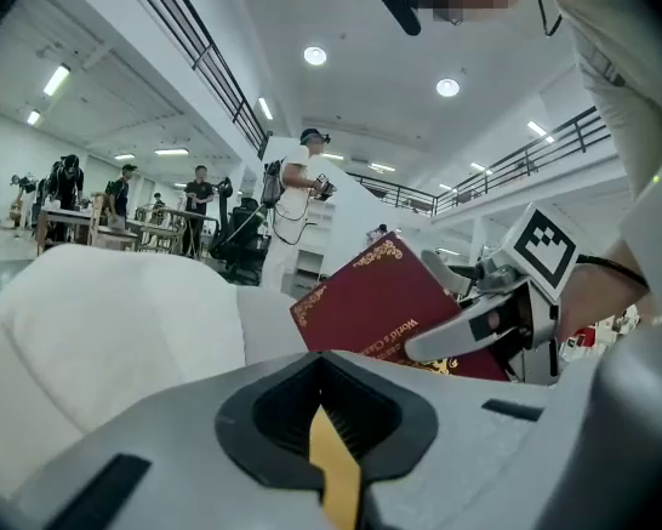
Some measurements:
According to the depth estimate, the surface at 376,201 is 4.63 meters from the camera.
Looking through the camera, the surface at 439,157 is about 6.27 meters away.
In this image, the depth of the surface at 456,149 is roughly 5.46 meters.
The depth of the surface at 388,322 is 0.20 meters.
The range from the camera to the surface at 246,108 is 3.22 meters.
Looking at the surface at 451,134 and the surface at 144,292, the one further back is the surface at 451,134.
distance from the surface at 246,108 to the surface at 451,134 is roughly 6.28 meters
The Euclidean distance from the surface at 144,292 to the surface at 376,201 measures 4.97 meters.
